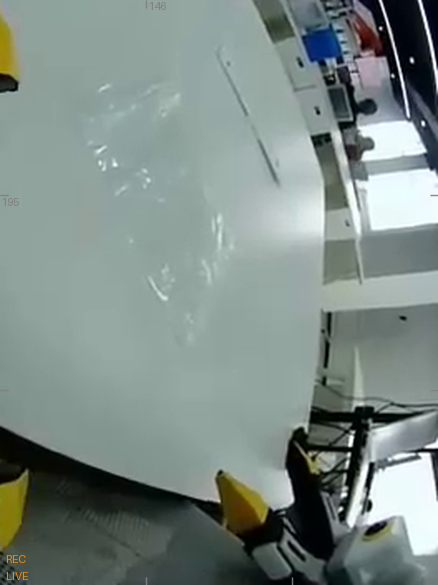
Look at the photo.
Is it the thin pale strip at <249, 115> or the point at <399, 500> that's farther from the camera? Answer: The point at <399, 500>.
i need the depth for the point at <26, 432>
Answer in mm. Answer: 179 millimeters.
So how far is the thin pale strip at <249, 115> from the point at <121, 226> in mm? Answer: 451 millimeters.
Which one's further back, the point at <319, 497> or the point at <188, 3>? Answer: The point at <188, 3>.
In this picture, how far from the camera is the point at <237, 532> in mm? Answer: 200 millimeters.
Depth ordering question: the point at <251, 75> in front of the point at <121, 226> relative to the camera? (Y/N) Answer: N.
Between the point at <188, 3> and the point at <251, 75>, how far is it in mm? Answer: 257 millimeters.
